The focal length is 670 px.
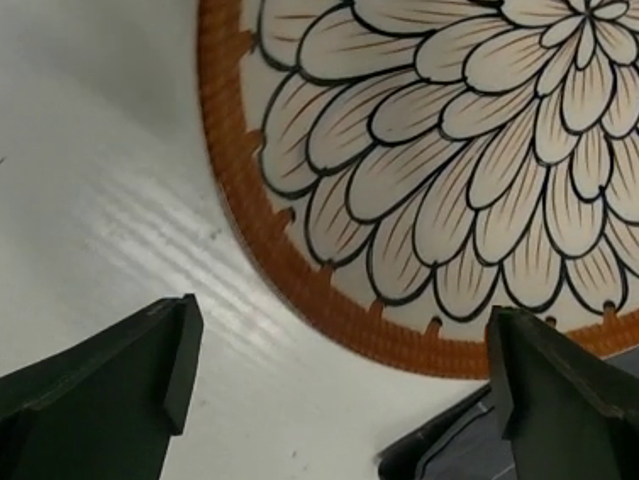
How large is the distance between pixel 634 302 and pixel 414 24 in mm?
118

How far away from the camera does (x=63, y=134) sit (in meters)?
0.162

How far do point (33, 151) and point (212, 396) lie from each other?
10.4 cm

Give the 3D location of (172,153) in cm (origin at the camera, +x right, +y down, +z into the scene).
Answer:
(-3.7, -2.2, 17.2)

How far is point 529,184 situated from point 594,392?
0.113m

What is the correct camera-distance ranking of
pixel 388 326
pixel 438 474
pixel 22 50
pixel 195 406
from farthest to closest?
pixel 438 474 > pixel 195 406 > pixel 388 326 > pixel 22 50

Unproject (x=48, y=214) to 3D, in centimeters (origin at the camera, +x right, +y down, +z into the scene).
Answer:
(-6.9, -0.6, 17.4)

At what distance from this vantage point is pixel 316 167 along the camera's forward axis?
0.527 ft

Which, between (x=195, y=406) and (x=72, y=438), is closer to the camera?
(x=72, y=438)

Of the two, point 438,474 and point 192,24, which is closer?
point 192,24

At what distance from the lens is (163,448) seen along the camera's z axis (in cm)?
14.1

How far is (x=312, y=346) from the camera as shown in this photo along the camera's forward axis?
8.92 inches

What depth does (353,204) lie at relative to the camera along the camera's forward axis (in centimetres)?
17.2

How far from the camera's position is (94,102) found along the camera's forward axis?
0.522ft

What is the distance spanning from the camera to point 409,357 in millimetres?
186

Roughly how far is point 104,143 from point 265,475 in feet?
0.510

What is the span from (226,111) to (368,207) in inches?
2.08

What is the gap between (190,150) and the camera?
17.3 cm

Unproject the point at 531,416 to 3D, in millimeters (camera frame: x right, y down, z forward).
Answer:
(39, 32, 118)

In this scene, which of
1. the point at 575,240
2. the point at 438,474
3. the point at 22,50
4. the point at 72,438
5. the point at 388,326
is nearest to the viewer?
the point at 72,438

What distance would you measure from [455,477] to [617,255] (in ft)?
0.450

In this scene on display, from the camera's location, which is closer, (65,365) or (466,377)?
(65,365)

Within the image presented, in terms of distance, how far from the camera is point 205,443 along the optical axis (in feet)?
0.797
